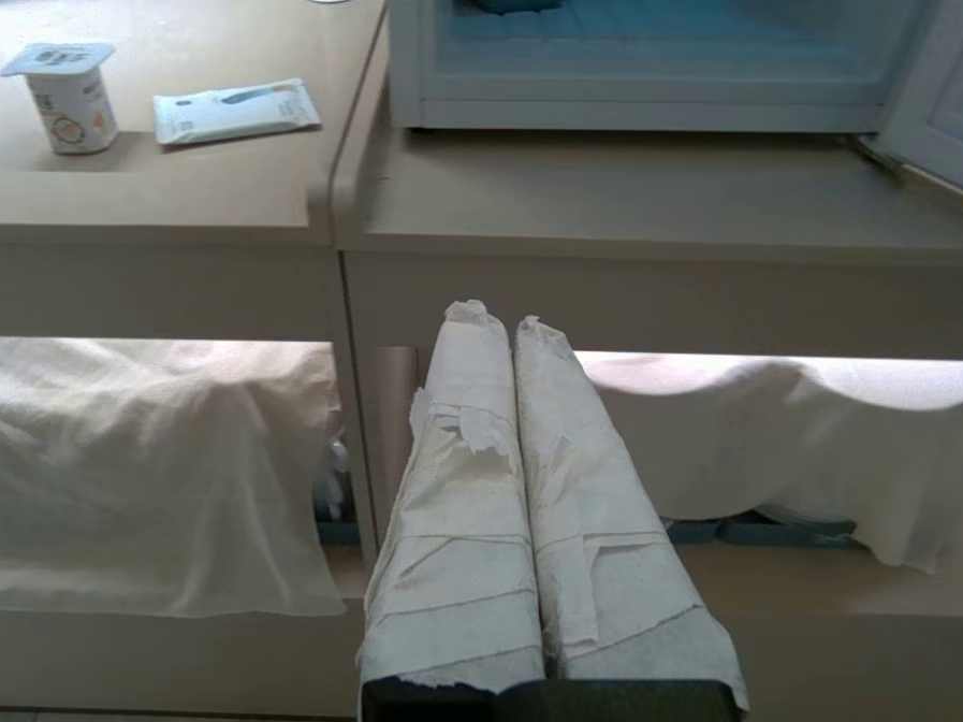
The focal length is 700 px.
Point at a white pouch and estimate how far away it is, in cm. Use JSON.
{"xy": [271, 109], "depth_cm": 55.3}
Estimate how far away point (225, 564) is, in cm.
79.2
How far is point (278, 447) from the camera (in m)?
0.761
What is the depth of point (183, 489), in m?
0.774
